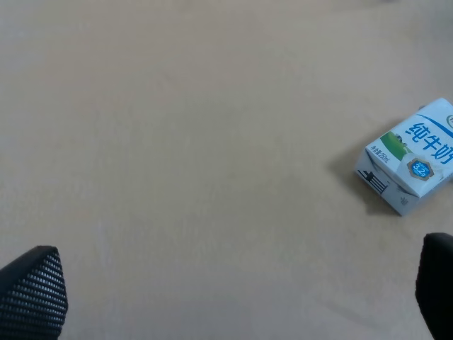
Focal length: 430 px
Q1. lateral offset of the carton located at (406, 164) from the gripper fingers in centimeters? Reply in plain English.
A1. From here, 15.3 cm right.

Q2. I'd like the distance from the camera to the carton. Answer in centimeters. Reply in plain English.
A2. Depth: 37.5 cm.

